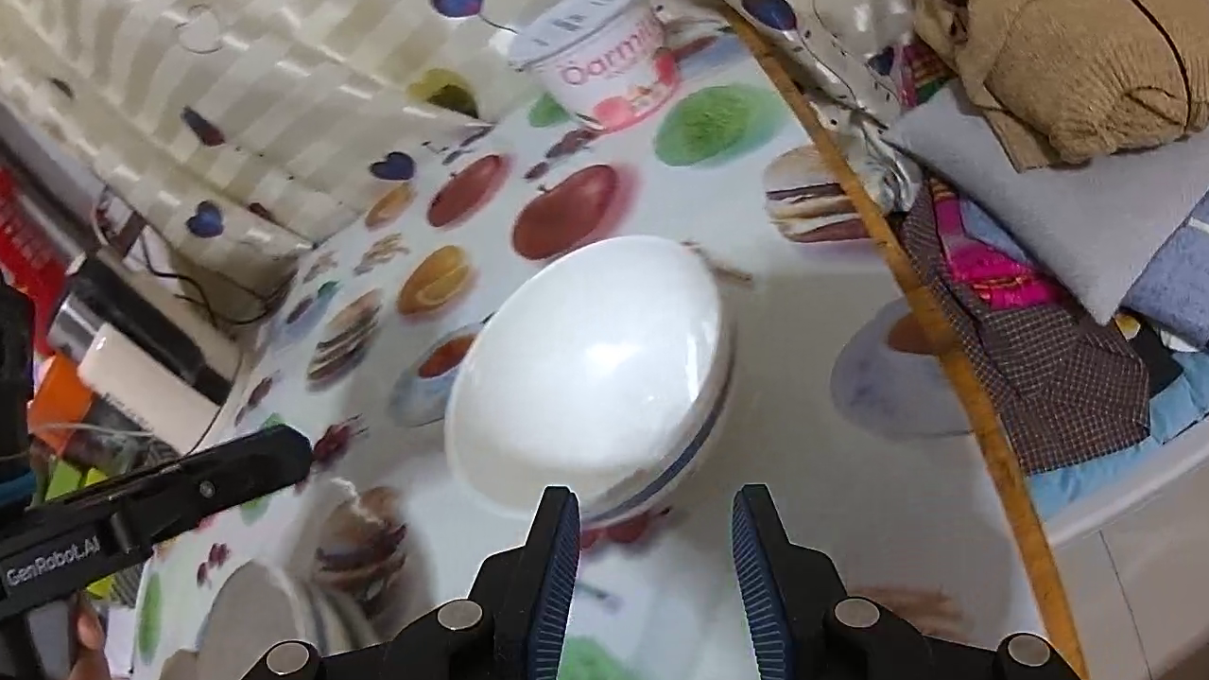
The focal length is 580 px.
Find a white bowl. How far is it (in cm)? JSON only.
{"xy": [595, 382], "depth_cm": 23.2}
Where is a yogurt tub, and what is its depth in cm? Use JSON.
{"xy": [595, 49], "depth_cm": 34.6}
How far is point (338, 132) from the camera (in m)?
0.492
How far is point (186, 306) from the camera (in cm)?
47.0
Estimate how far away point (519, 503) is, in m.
0.176
